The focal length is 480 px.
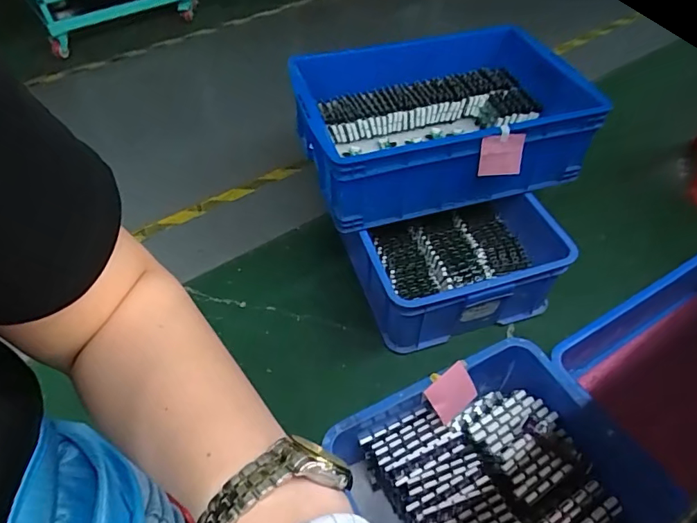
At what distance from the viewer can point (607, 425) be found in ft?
2.486

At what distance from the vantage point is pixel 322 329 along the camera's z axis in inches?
44.44

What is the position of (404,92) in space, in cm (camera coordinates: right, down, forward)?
(15.4, -45.9, 129.6)

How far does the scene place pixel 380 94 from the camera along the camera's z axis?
50.11 inches

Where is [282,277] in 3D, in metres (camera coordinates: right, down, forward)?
(-0.173, 0.043, 1.247)

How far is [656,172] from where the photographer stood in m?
1.554

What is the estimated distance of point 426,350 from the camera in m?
1.073

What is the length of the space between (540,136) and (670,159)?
2.750 feet

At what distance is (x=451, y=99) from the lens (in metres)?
1.272

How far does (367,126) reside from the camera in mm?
1215

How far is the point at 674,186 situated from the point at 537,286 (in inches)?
32.76

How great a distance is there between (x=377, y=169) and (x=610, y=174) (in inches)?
41.36

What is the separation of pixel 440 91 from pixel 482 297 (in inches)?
23.62

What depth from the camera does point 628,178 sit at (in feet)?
5.154

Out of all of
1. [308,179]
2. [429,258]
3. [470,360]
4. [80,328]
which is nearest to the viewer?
[80,328]

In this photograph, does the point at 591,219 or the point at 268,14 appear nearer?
the point at 591,219

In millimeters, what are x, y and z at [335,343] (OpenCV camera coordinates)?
(-30, 192, 1122)

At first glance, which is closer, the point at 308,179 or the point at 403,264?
the point at 403,264

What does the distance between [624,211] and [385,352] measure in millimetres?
1014

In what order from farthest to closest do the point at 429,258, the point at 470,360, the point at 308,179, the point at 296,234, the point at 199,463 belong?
the point at 308,179 → the point at 296,234 → the point at 429,258 → the point at 470,360 → the point at 199,463

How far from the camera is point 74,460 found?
0.322 metres

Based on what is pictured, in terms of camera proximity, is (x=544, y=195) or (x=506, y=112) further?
(x=544, y=195)

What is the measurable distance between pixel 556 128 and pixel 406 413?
0.666 metres
